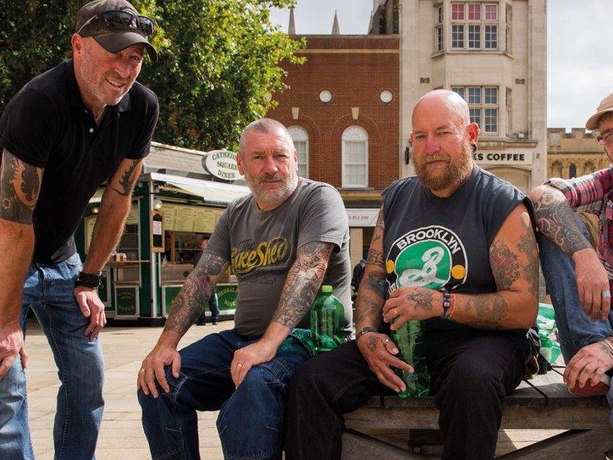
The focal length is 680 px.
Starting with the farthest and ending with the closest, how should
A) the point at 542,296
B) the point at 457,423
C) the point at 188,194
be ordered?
the point at 188,194
the point at 542,296
the point at 457,423

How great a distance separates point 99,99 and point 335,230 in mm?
1148

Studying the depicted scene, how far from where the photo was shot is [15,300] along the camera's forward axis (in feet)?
8.58

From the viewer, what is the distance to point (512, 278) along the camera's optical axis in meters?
2.62

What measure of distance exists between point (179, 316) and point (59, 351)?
53 cm

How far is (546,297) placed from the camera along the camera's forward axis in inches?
158

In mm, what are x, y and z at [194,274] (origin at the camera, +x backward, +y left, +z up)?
(-3378, 553, -217)

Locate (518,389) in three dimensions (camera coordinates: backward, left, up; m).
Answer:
(-2.70, -0.85, -0.64)

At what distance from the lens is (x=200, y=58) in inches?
683

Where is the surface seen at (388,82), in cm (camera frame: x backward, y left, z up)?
(-2646, -320, 577)

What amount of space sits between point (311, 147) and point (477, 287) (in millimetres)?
23940

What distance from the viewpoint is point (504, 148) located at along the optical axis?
84.9 feet

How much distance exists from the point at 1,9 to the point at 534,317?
14948 mm

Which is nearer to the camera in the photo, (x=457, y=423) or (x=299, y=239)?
(x=457, y=423)

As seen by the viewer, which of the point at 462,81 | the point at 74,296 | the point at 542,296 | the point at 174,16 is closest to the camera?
the point at 74,296

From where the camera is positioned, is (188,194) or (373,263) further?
(188,194)

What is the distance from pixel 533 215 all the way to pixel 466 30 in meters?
25.1

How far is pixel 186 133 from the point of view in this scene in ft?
61.9

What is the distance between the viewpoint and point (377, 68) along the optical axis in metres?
26.5

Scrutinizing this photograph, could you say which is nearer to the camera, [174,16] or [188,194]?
[188,194]

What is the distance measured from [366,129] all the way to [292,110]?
9.69 ft

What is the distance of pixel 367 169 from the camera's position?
26.3 m

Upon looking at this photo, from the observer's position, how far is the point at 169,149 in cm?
1433
